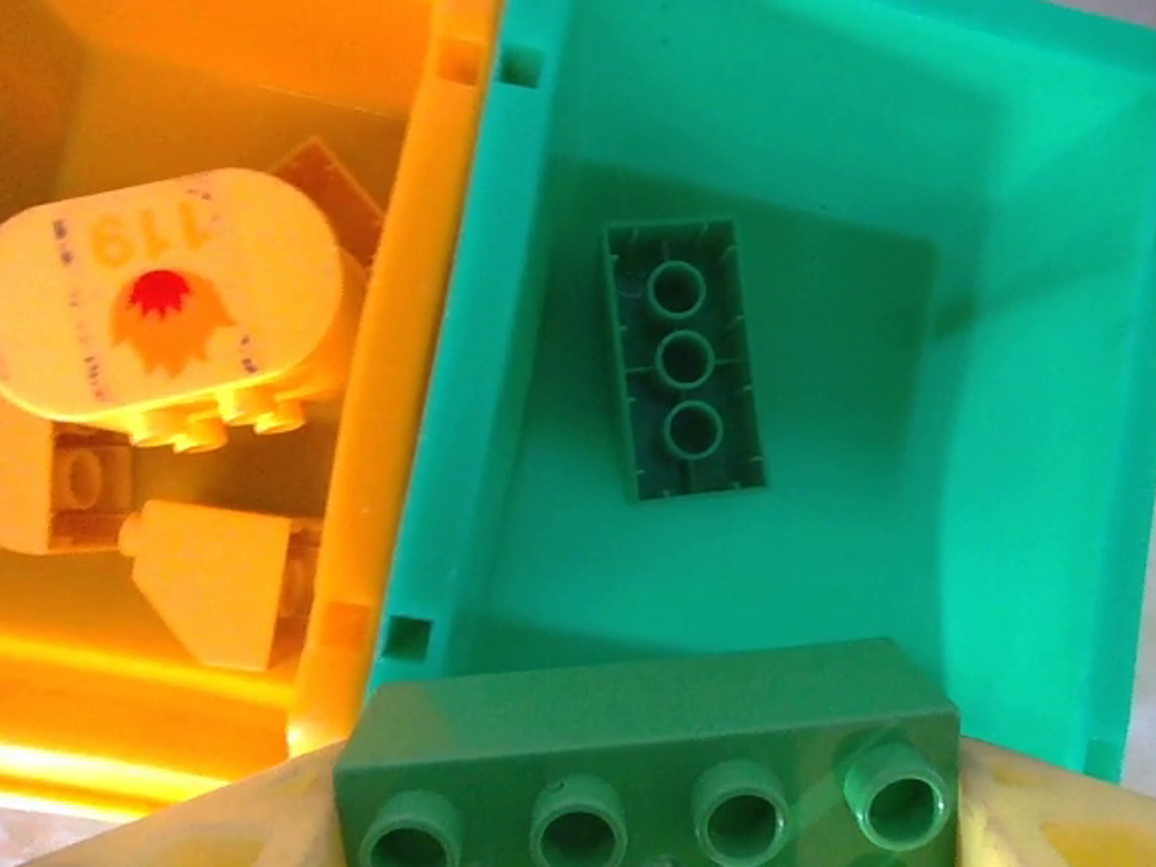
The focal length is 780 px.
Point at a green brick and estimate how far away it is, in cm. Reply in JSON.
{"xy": [646, 766], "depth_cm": 7.2}
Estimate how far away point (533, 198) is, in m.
0.12
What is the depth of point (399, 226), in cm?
11.9
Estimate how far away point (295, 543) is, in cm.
16.3
